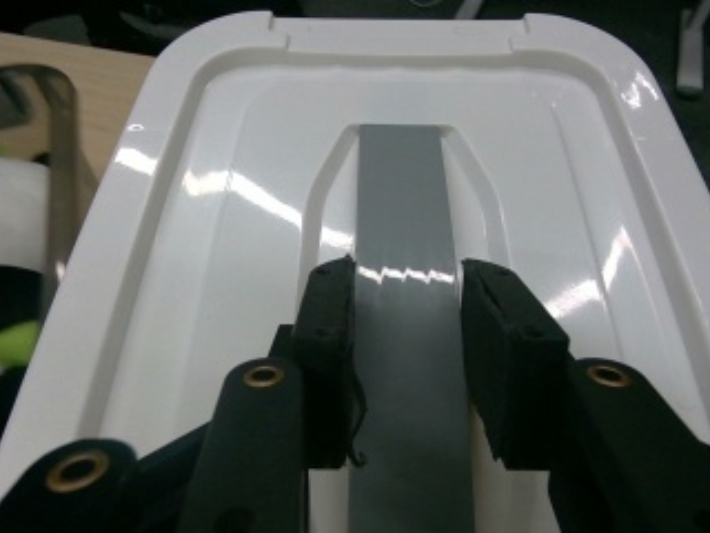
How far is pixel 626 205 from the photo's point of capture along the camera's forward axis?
0.129 meters

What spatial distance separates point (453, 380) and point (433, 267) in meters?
0.024

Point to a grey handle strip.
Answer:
(402,189)

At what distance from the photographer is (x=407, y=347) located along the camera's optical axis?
0.091m

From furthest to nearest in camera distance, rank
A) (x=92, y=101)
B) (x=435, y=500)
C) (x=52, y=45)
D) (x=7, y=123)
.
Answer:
1. (x=52, y=45)
2. (x=92, y=101)
3. (x=7, y=123)
4. (x=435, y=500)

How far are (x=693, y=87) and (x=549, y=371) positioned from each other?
5.692 feet

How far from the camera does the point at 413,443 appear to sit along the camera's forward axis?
0.082 metres

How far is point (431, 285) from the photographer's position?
0.320 ft

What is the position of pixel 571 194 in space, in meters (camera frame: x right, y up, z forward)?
(0.060, 0.020, 0.132)

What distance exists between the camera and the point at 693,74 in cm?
143.0

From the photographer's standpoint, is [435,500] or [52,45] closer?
[435,500]

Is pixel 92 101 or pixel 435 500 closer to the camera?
pixel 435 500

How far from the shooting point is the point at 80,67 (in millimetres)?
486

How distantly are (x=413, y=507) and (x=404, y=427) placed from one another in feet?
0.041

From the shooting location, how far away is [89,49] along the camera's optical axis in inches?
19.89

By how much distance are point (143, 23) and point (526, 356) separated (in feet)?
6.193

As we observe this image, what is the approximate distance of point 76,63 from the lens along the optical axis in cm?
49.2

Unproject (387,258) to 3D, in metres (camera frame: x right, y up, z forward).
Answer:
(0.007, 0.002, 0.101)
